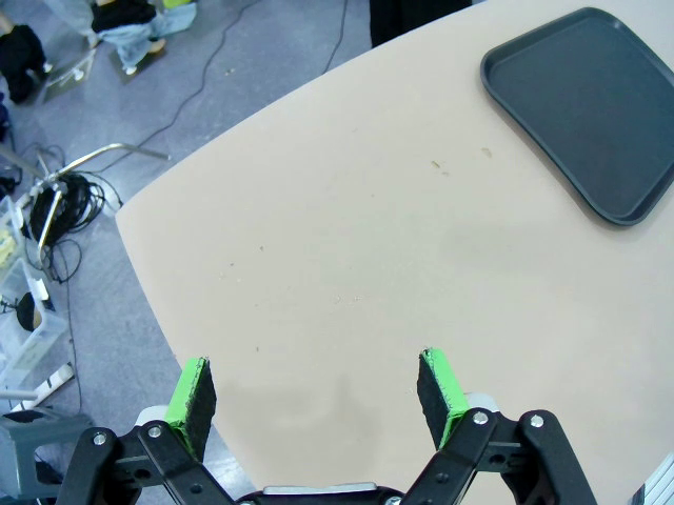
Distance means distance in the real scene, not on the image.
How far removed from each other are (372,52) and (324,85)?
3.04 inches

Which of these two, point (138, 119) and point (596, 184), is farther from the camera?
point (138, 119)

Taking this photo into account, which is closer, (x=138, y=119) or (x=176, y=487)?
(x=176, y=487)

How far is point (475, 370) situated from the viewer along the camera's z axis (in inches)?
12.28

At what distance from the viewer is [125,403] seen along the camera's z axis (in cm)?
132.1

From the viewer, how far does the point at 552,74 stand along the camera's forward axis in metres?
0.374

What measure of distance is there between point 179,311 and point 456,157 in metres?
0.321

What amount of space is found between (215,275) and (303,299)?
94mm

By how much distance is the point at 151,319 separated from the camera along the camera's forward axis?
1391mm

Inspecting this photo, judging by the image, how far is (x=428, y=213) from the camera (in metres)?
0.354

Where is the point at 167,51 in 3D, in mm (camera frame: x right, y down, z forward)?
(-872, -1134, 1728)

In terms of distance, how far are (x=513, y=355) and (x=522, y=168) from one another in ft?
0.617

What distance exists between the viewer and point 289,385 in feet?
1.087

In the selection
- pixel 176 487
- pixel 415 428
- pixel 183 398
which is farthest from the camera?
pixel 415 428

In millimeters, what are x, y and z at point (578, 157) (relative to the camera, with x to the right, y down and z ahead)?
(271, -112, 344)

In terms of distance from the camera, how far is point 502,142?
1.190 ft

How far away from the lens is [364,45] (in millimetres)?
1544

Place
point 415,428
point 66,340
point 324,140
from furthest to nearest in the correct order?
point 66,340 → point 324,140 → point 415,428

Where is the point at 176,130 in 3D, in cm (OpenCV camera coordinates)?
(-68.4, -58.1, 155.5)

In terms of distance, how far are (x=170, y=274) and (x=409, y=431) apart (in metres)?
0.281

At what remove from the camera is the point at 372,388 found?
32.1cm

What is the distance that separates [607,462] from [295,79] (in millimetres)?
1662
